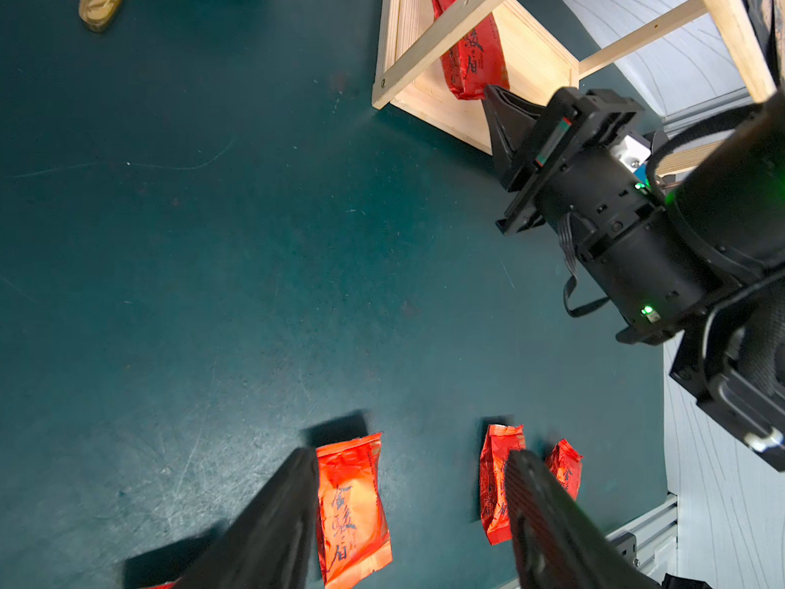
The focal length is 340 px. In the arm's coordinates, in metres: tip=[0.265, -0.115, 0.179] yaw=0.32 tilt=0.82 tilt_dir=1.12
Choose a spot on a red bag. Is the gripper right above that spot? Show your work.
Red bag: at (564, 462)
Where the gripper would land: (266, 376)
Error right in the image ≈ 0.327 m
Error up in the image ≈ -0.126 m
Image right, in the arm's axes = (cos(yaw), sin(yaw)) = (cos(0.32), sin(0.32)) = (0.949, 0.315)
Image up, in the arm's axes = (-sin(yaw), cos(yaw)) = (-0.315, 0.949)
Move = error right · image right + error up · image up = 0.327 · (0.949, 0.315) + (-0.126) · (-0.315, 0.949) = (0.350, -0.017) m
New position = tip + move = (0.265, -0.115) + (0.350, -0.017) = (0.615, -0.132) m
Length of the move = √(0.350² + (-0.017)²) = 0.350 m
Lined up (within 0.02 m)? 0.350 ≥ 0.02, so no
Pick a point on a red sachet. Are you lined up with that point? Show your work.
Red sachet: at (504, 437)
Where the gripper would land: (266, 376)
Error right in the image ≈ 0.233 m
Error up in the image ≈ -0.083 m
Image right, in the arm's axes = (cos(yaw), sin(yaw)) = (cos(0.32), sin(0.32)) = (0.949, 0.315)
Image up, in the arm's axes = (-sin(yaw), cos(yaw)) = (-0.315, 0.949)
Move = error right · image right + error up · image up = 0.233 · (0.949, 0.315) + (-0.083) · (-0.315, 0.949) = (0.247, -0.005) m
New position = tip + move = (0.265, -0.115) + (0.247, -0.005) = (0.512, -0.120) m
Length of the move = √(0.247² + (-0.005)²) = 0.247 m
Lined up (within 0.02 m)? 0.247 ≥ 0.02, so no
